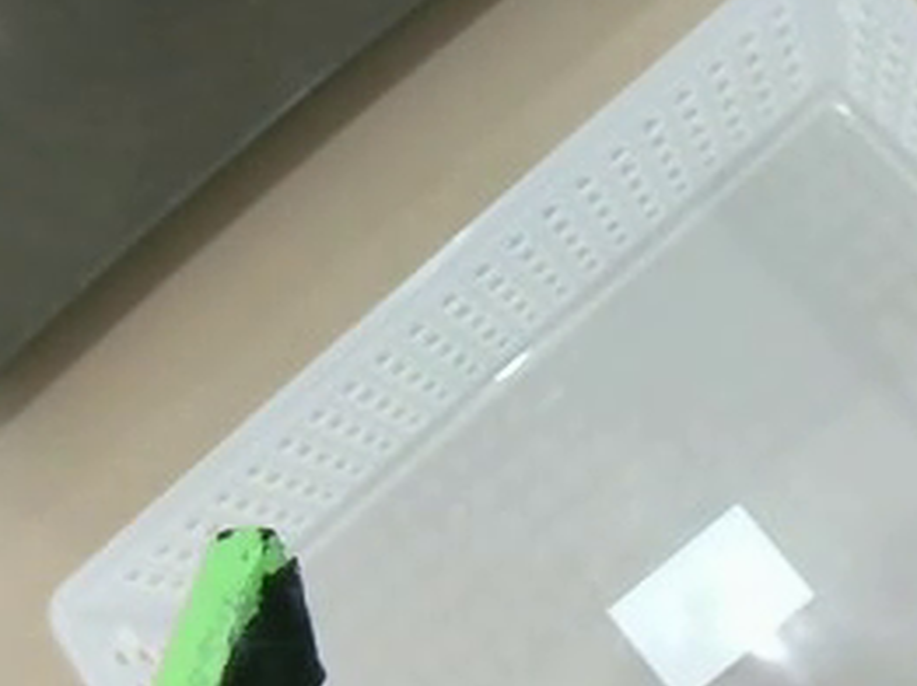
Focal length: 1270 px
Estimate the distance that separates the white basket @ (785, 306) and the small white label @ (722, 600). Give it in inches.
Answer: 3.6 inches.
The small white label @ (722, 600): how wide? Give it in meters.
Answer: 0.051 meters.
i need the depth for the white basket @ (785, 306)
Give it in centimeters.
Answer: 38.4 centimeters.
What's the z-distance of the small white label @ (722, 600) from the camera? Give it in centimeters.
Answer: 36.3 centimeters.
